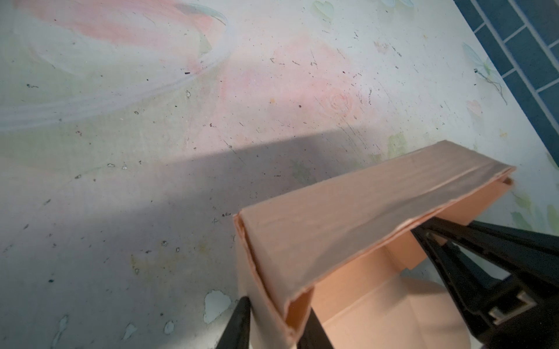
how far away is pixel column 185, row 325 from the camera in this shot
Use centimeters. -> 13.7 cm.
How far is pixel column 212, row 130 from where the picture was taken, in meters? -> 0.185 m.
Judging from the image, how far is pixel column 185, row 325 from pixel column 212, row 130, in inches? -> 5.9 in.
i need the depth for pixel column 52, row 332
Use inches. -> 4.7 in.
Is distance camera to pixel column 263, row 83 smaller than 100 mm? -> No.
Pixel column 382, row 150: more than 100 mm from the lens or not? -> Yes.
